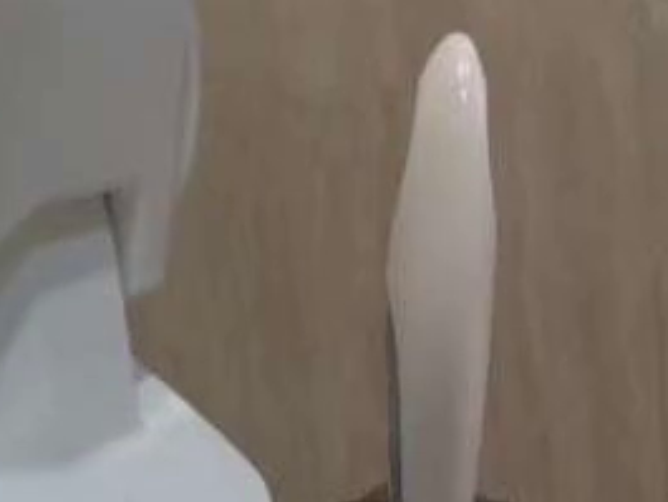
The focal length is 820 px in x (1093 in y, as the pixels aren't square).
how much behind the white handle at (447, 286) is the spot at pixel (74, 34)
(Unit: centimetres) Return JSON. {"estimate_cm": 15.9}
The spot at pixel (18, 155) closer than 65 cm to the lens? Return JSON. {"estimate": true}
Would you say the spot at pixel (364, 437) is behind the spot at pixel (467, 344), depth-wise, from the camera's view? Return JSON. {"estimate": true}
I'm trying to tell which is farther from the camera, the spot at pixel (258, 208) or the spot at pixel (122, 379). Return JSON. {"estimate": "spot at pixel (258, 208)"}
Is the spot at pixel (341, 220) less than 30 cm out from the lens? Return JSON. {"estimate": false}
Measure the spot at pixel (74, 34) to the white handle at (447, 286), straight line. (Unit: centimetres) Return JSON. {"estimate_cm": 21.3}
